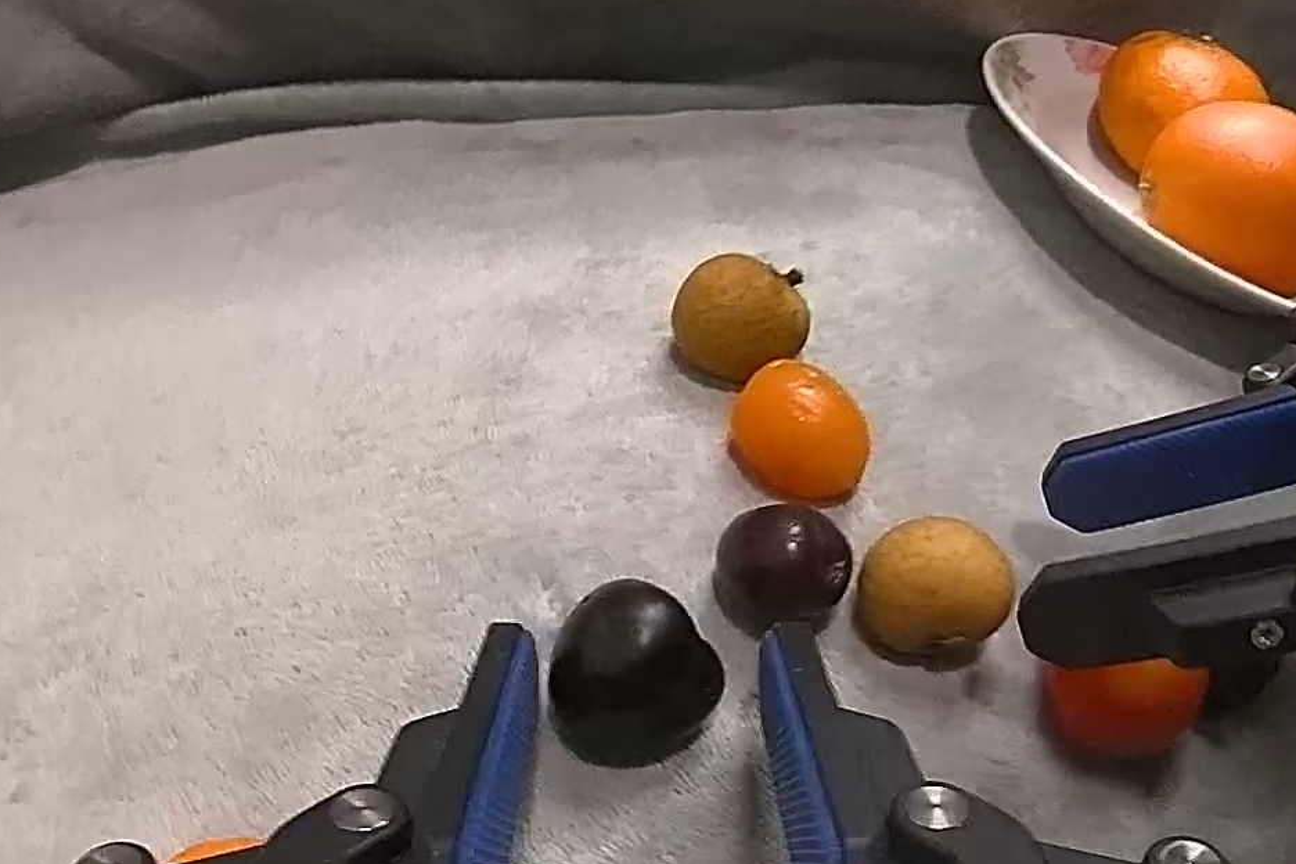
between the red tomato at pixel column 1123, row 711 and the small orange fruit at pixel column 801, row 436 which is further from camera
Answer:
The small orange fruit.
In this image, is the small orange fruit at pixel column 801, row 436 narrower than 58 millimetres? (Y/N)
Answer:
Y.
